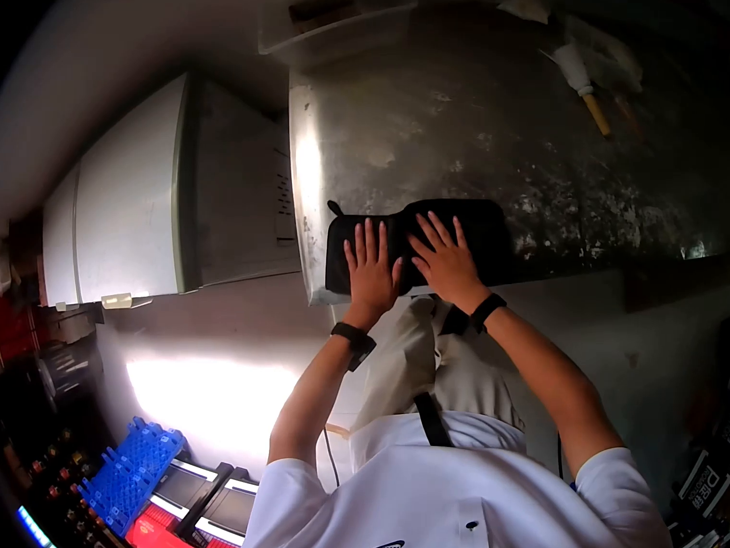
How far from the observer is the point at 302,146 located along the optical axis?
0.567 m

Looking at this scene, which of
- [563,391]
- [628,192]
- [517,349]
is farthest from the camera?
[628,192]

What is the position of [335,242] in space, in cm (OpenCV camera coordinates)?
(-5.6, -5.9, 55.7)

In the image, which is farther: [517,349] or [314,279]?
[314,279]

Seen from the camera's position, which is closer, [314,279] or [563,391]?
[563,391]

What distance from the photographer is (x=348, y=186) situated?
21.62 inches

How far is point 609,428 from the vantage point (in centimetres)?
20.8

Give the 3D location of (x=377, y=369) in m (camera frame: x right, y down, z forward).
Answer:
(0.024, 0.209, 0.624)

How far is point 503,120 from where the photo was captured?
0.473m

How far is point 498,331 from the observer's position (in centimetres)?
39.2

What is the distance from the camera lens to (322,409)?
0.376 meters

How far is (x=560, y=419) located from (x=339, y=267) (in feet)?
1.457

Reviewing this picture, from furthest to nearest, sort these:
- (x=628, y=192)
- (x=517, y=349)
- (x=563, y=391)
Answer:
(x=628, y=192), (x=517, y=349), (x=563, y=391)

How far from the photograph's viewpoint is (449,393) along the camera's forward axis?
547 mm

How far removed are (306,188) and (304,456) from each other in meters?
0.472

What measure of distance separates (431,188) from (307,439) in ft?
1.501

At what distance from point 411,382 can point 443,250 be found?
0.282m

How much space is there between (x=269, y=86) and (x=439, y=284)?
1.116 metres

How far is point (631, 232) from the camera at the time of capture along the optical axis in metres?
0.435

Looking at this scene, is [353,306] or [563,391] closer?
[563,391]

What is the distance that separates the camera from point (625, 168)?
0.422 metres

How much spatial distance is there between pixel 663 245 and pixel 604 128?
0.316 metres

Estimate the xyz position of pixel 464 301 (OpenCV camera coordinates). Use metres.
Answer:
(0.159, 0.044, 0.455)
